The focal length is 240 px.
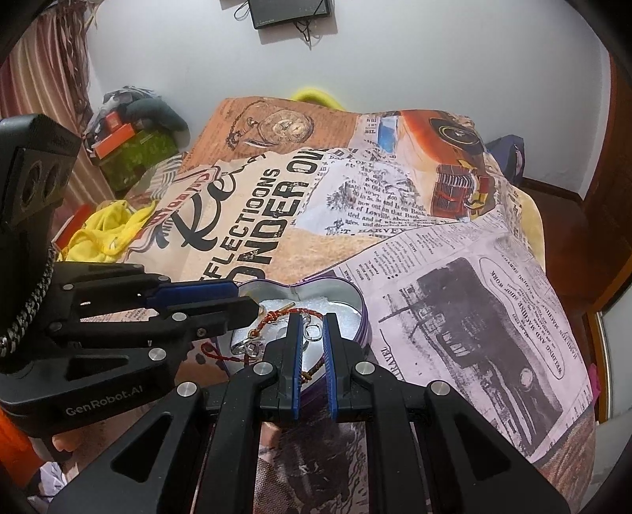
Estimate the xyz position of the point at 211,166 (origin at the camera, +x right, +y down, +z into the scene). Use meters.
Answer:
(-0.216, -0.212, 0.485)

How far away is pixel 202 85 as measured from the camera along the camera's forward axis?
113.0 cm

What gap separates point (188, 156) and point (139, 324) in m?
0.585

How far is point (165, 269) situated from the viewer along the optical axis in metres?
0.240

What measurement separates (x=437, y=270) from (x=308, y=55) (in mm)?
1322

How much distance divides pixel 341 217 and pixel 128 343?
0.227m

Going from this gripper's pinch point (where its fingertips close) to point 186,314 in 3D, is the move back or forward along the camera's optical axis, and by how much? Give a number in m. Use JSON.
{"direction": "back", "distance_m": 0.027}

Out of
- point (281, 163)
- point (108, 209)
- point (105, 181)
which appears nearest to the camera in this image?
point (281, 163)

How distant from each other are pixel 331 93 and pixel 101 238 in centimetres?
124.8

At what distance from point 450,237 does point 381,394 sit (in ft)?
0.662

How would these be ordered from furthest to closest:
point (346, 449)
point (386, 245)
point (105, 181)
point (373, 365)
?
point (105, 181), point (386, 245), point (346, 449), point (373, 365)

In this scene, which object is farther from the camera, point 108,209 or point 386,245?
point 108,209

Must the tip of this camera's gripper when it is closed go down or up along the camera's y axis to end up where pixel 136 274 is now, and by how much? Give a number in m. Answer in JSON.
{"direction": "up", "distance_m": 0.028}

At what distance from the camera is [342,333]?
0.141 metres

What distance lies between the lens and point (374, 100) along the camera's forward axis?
1065mm

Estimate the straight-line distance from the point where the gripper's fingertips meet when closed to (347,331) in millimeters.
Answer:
26

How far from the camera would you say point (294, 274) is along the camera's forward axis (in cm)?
21.8

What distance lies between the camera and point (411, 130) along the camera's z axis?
49.7 centimetres

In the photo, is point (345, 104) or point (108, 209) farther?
point (345, 104)

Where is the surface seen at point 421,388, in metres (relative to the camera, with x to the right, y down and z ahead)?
(0.039, 0.044, 0.070)

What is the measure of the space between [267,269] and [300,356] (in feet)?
0.476

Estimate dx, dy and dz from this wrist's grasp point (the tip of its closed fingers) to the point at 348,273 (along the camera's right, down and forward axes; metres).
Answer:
(0.034, -0.027, 0.080)

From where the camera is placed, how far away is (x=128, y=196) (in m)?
0.906

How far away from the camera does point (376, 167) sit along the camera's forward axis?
308mm

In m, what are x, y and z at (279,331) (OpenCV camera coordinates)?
(-0.019, 0.045, 0.155)

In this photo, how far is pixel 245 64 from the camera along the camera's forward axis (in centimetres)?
101.1

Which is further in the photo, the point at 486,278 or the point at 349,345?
the point at 486,278
